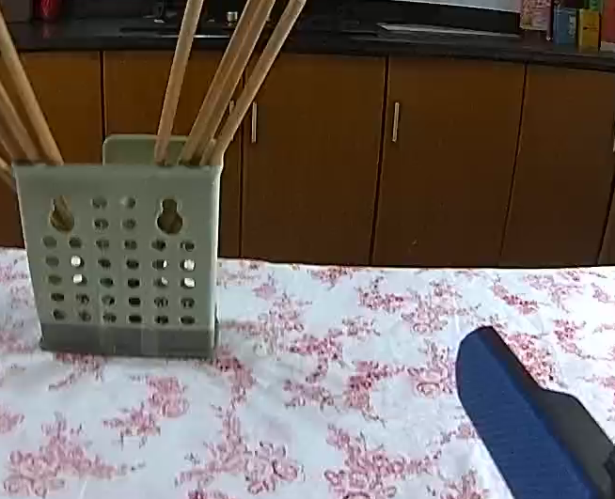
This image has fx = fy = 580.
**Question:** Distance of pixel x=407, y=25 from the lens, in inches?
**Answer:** 75.7 inches.

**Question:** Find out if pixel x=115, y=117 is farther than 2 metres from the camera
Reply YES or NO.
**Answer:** NO.

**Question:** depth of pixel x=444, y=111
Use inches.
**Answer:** 60.2 inches.

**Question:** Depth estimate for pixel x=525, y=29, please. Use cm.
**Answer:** 193.5 centimetres.

